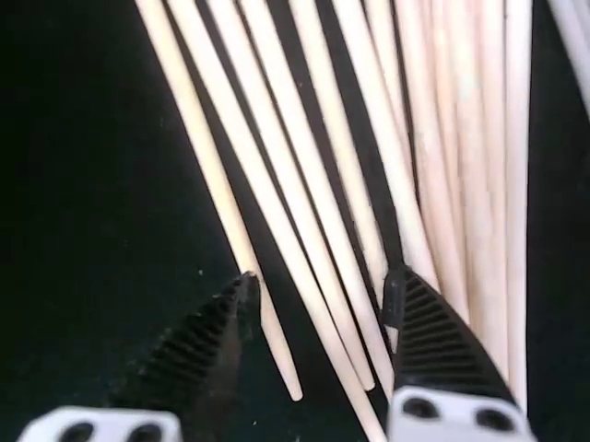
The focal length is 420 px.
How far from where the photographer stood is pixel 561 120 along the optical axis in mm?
113

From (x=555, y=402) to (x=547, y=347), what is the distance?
0.026 metres

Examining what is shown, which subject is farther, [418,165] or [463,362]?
[418,165]

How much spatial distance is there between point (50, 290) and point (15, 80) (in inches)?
2.48

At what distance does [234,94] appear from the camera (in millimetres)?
111

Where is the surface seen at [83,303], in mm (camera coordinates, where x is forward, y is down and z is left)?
(133, 28, 65)

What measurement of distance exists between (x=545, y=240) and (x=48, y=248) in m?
0.149

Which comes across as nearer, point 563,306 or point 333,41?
point 333,41

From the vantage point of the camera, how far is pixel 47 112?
4.34 inches

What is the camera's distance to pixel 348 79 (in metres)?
0.111

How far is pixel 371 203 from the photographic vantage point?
0.126 metres

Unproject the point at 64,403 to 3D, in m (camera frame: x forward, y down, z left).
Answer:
(0.146, 0.066, 0.079)

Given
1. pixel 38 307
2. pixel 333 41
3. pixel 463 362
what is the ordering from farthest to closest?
pixel 38 307 > pixel 333 41 > pixel 463 362

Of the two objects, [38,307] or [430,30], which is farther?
[38,307]

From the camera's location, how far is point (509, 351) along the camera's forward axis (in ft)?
0.466

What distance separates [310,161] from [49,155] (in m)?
0.072

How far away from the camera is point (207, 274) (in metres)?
0.130

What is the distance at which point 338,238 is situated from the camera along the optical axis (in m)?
0.127

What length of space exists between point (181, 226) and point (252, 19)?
0.196 ft

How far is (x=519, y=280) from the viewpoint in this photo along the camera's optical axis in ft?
0.434

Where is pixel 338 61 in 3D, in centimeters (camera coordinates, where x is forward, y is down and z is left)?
(10.9, -4.0, -1.3)

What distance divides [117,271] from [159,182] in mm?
33

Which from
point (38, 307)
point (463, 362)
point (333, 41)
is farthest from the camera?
point (38, 307)
